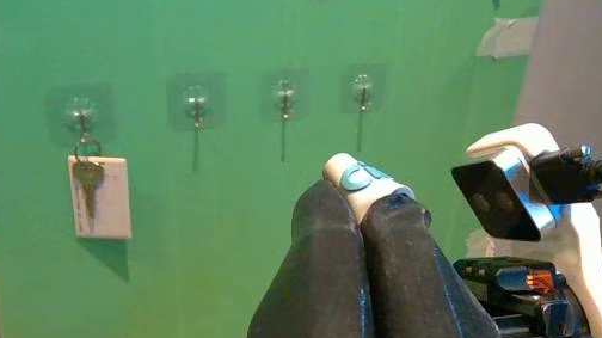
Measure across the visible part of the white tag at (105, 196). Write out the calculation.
True size ≈ 4.9 cm
Edge pixels: (72, 198), (128, 195)
Size in the image = √((128 - 72)² + (198 - 195)²) = 56 px
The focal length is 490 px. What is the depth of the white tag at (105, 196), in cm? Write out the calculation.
Distance = focal length × true size / size in the image = 490 × 4.9 / 56 = 42.9 cm
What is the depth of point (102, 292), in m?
0.482
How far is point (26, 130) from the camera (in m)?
0.407
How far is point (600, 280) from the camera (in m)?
0.196
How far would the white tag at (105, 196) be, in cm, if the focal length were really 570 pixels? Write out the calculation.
Distance = focal length × true size / size in the image = 570 × 4.9 / 56 = 49.9 cm
